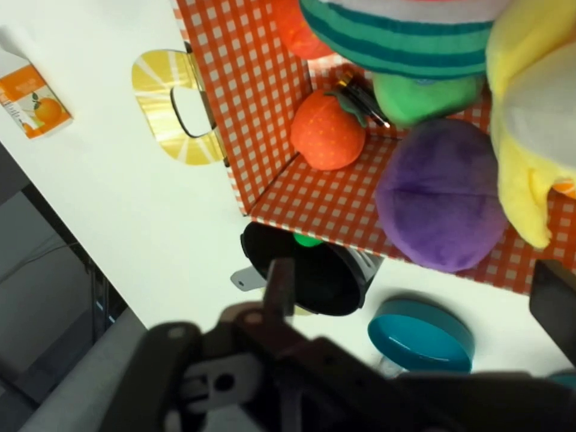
### Seen from the camera, which is farther off, the table seen at <179, 198> or the green toy seen at <428, 99>?
the table

### Is the point at <384, 414> or is the point at <75, 75> the farther one from the camera?
the point at <75, 75>

### How far back from the lens is the point at <228, 254>? Answer in metres.
0.600m

